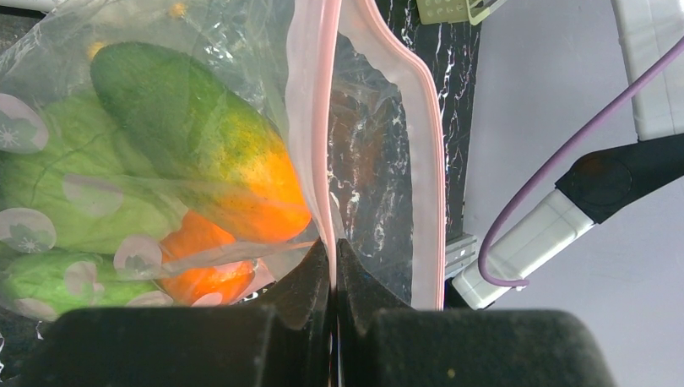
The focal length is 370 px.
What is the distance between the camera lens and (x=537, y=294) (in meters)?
0.738

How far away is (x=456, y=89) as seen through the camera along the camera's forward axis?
2.192 ft

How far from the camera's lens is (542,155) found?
2.298ft

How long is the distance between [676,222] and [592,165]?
1.130ft

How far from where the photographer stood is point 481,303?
552 millimetres

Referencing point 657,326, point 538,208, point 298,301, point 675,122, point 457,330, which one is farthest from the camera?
point 657,326

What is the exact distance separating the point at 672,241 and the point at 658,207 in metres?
0.057

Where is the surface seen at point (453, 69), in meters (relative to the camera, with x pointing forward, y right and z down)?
(0.651, 0.197, -0.219)

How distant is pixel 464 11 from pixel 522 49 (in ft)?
0.836

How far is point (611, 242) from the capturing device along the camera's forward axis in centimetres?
63.8

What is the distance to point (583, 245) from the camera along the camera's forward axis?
67.0 centimetres

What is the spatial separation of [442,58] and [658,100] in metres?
0.332

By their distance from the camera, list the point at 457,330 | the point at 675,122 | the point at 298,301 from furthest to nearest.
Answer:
the point at 675,122 > the point at 298,301 > the point at 457,330

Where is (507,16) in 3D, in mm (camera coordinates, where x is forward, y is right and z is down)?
(715, 322, -345)

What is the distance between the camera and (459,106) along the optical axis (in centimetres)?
68.9

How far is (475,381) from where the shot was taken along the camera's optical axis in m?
0.029

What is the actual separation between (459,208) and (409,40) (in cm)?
35.9

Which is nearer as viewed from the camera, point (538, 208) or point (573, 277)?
point (538, 208)

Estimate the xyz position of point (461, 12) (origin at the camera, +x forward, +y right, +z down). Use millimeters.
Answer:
(522, 170, -258)

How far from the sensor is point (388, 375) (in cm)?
3.0

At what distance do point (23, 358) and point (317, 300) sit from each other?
0.318m

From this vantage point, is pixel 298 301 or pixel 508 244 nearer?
pixel 298 301
